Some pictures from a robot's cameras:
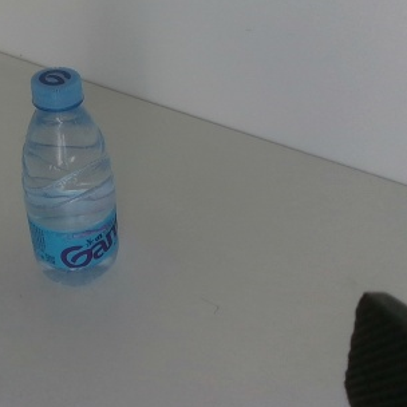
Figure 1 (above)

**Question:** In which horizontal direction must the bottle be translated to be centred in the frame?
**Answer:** right

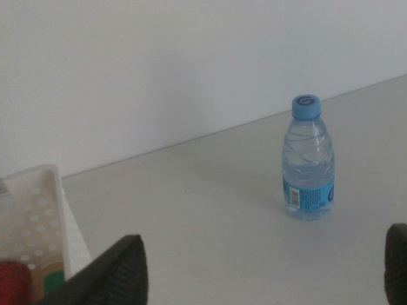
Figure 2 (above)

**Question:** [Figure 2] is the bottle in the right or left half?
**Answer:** right

